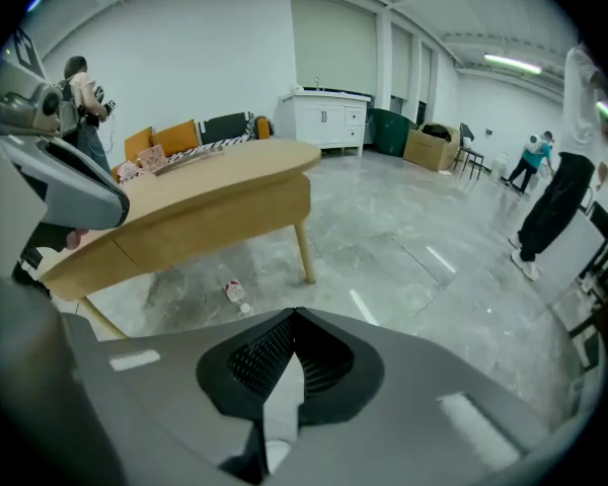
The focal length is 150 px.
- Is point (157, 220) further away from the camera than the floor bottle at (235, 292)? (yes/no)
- no
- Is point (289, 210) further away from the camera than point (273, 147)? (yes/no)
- no
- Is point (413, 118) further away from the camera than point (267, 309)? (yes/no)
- yes
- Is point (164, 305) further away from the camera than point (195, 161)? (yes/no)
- yes
